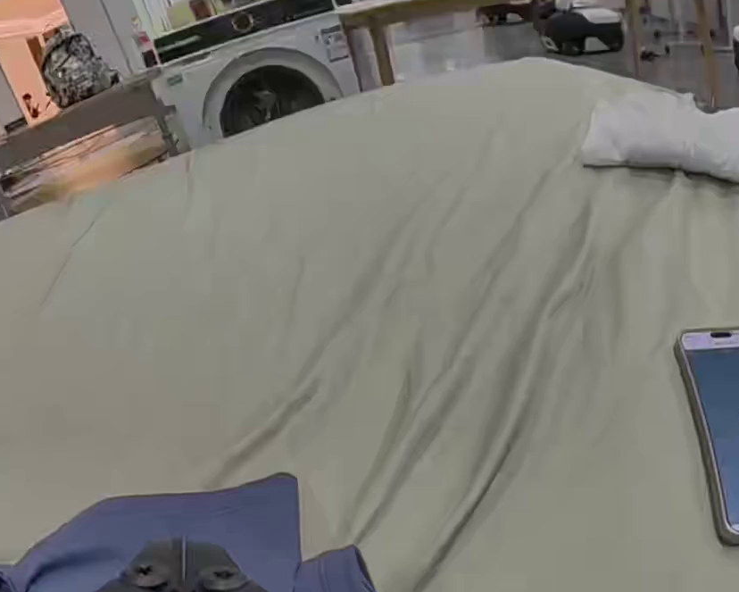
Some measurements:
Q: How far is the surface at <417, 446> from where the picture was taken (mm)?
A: 303 millimeters.
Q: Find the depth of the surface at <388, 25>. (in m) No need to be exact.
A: 1.59 meters.
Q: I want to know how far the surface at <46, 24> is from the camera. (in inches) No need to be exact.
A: 197 inches.
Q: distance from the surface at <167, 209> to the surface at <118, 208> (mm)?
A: 139 millimeters.
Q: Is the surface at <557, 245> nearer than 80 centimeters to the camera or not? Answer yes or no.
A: Yes.
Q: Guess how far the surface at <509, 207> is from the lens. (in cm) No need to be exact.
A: 53 centimeters.
